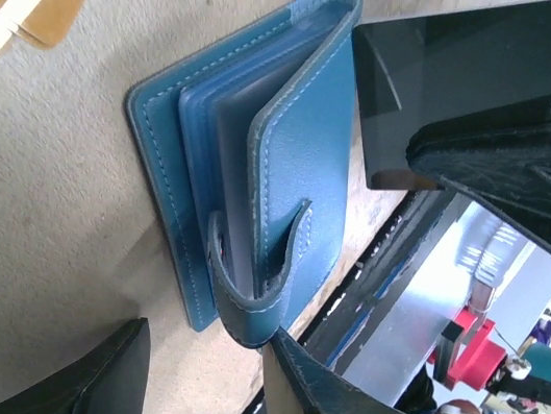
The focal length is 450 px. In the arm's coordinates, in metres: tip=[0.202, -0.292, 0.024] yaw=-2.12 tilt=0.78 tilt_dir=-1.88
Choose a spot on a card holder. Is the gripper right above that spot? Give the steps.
Card holder: at (241, 117)
Where the gripper would land: (169, 299)
Error right in the image ≈ 0.010 m
Error up in the image ≈ 0.070 m
Image right, in the arm's axes = (cos(yaw), sin(yaw)) = (cos(-2.12), sin(-2.12)) = (-0.522, -0.853)
Image up, in the arm's axes = (-sin(yaw), cos(yaw)) = (0.853, -0.522)
Move = error right × image right + error up × image up = 0.010 × (-0.522, -0.853) + 0.070 × (0.853, -0.522) = (0.054, -0.045) m
Target = tip + move = (0.202, -0.292) + (0.054, -0.045) = (0.256, -0.337) m
Distance to move = √(0.054² + (-0.045)²) = 0.070 m
Lined up (within 0.02 m)? 0.070 ≥ 0.02, so no
